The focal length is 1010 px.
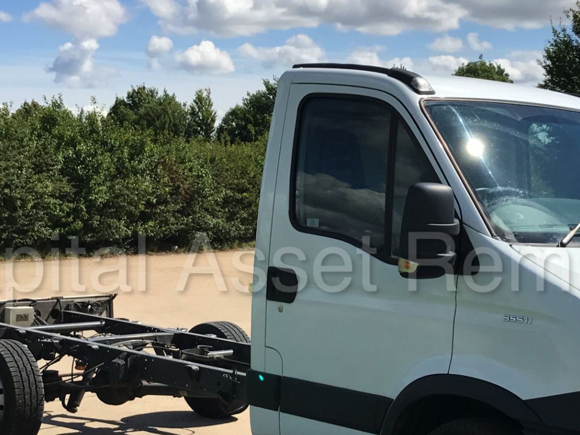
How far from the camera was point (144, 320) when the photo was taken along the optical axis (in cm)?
1476

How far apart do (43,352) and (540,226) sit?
4.63m

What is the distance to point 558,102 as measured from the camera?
5.90 m

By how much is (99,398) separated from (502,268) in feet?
14.4

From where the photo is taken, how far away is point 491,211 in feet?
15.9

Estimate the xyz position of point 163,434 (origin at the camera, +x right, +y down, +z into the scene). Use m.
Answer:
(-1.06, 1.83, 8.60)

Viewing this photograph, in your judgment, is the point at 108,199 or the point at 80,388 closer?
the point at 80,388

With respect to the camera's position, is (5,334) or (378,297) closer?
(378,297)

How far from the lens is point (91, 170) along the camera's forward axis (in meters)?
24.3

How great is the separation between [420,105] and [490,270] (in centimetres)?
99

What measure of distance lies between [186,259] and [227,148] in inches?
231

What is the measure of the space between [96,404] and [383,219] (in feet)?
18.6

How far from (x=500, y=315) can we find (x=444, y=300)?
34 centimetres

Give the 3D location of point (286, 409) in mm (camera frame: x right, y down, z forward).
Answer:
(-21, 1077, 5655)

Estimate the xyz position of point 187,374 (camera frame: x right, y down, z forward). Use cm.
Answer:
(-68, 104, 679)

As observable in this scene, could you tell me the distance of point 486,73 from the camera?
257ft

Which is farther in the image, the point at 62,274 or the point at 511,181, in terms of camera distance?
the point at 62,274

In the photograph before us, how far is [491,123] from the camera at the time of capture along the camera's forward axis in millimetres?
5304

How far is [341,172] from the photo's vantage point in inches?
215

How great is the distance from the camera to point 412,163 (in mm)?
5107

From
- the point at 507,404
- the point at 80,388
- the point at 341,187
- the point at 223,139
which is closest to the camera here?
the point at 507,404

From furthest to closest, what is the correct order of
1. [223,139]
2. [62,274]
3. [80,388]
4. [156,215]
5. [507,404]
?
[223,139], [156,215], [62,274], [80,388], [507,404]

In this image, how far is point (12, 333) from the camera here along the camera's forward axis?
8363 millimetres
